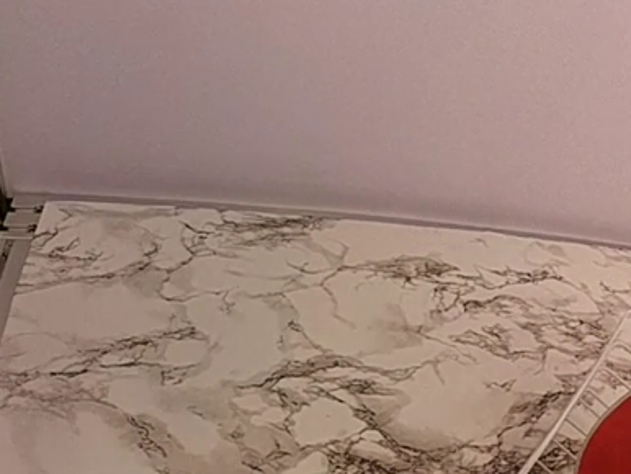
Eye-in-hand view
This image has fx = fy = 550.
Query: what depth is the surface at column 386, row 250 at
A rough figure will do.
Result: Roughly 57 cm from the viewpoint.
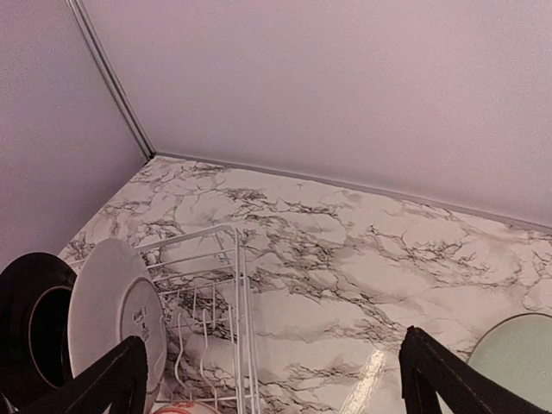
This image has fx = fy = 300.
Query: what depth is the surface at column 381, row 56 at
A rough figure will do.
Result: Roughly 35 cm from the viewpoint.
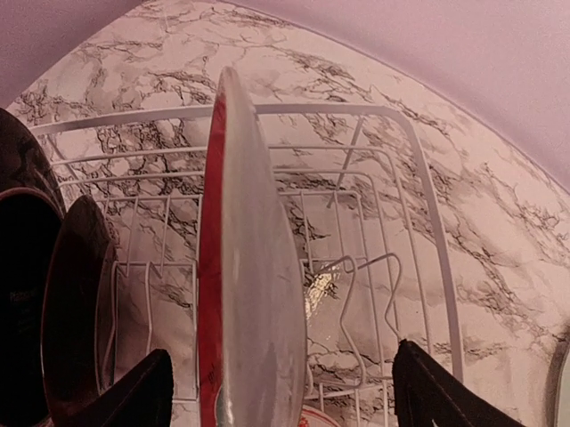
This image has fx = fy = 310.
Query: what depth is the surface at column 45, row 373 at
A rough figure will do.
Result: Roughly 9 cm from the viewpoint.
